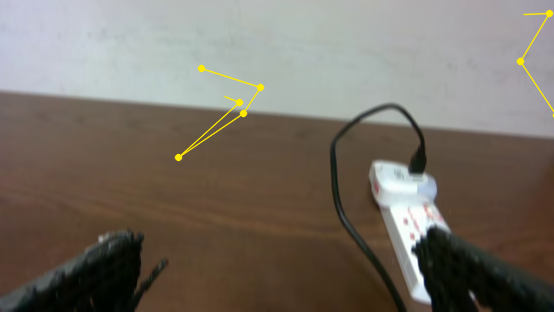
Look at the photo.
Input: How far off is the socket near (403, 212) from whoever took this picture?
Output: 12.8 inches from the camera.
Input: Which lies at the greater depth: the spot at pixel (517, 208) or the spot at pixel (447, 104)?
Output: That would be the spot at pixel (447, 104).
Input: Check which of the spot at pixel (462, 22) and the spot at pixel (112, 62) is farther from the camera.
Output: The more distant is the spot at pixel (112, 62).
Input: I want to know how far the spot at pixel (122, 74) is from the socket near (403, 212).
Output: approx 23.5 inches
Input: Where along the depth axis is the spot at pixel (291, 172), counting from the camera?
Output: Close to 16.8 inches.
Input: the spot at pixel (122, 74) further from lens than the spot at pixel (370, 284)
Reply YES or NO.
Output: YES.
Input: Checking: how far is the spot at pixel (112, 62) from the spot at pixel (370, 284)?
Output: Just about 24.6 inches.
